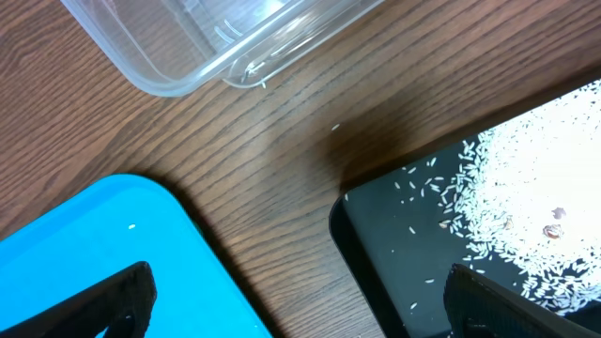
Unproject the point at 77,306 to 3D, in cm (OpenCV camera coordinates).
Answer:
(-4.8, 3.0, 6.5)

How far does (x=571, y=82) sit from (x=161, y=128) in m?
0.29

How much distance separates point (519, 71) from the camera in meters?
0.20

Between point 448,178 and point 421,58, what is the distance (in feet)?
0.28

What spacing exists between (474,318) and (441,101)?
161 millimetres

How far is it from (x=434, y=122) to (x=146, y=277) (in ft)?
0.64

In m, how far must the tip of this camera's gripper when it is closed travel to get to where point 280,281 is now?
0.17

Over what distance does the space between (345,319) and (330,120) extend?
6.59 inches

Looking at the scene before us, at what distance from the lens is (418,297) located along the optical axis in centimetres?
24.0

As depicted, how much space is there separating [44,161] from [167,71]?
202mm

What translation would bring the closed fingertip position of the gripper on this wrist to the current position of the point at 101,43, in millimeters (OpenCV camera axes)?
(-73, -81, 18)

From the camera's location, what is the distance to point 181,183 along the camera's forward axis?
0.793 ft

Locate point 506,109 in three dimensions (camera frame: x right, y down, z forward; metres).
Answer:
(0.141, -0.039, 0.204)

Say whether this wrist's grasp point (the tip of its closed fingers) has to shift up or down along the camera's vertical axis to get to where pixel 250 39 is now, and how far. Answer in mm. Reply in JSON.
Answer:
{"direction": "up", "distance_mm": 81}

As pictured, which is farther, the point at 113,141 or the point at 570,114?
the point at 113,141

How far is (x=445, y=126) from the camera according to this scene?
0.21 meters

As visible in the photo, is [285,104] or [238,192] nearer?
[285,104]

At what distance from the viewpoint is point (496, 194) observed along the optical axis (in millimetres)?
215

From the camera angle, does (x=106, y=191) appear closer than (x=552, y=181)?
No

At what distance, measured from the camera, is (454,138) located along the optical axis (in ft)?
0.69

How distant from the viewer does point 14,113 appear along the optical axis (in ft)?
0.79

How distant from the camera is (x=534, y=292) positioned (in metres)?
0.23

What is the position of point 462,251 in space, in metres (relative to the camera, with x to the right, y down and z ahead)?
(0.124, 0.063, 0.228)

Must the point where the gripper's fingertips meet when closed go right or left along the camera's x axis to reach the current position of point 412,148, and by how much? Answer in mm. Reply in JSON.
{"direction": "right", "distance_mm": 82}

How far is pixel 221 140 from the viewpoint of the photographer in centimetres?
23.0
